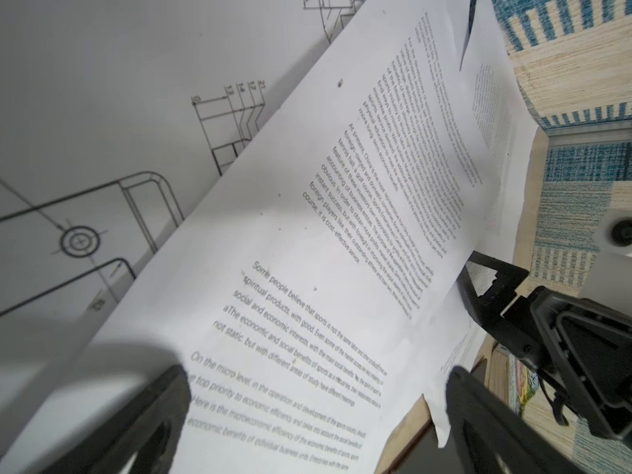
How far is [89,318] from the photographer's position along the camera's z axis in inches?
2.95

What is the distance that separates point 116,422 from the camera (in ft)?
0.229

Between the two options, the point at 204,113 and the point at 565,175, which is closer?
the point at 204,113

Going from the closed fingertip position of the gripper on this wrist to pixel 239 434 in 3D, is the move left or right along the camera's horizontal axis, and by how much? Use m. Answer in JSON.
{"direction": "left", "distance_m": 0.033}

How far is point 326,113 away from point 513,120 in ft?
0.959

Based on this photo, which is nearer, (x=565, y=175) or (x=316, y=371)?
(x=316, y=371)

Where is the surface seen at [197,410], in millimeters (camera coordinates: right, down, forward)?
(-43, 59, 99)

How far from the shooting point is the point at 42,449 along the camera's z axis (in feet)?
0.239

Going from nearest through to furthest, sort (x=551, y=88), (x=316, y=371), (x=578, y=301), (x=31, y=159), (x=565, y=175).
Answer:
1. (x=31, y=159)
2. (x=316, y=371)
3. (x=578, y=301)
4. (x=551, y=88)
5. (x=565, y=175)

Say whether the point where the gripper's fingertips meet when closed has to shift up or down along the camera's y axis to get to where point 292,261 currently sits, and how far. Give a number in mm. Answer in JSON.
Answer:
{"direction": "up", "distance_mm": 39}

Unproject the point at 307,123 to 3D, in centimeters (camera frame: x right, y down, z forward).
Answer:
(-0.4, -4.6, 11.2)

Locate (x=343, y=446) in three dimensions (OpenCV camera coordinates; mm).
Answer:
(17, 117, 161)

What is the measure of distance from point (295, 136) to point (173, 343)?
0.276ft

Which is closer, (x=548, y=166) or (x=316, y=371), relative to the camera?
(x=316, y=371)

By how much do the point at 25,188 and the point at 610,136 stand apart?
29.94 inches

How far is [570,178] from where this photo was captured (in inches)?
20.75

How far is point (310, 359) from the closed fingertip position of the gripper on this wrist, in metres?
0.038

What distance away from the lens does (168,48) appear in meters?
0.078

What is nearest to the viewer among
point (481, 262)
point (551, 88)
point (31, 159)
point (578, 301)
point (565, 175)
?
point (31, 159)

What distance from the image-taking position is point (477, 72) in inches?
8.44

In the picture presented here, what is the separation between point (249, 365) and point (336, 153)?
0.312ft

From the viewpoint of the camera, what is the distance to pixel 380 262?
0.160 meters

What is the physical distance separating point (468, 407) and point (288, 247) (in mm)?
81

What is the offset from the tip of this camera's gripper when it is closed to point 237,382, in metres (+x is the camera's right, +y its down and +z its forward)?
(-0.033, 0.006, 0.013)

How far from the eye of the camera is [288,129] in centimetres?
10.7

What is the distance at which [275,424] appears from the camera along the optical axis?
125 mm

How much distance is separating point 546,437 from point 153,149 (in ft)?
2.760
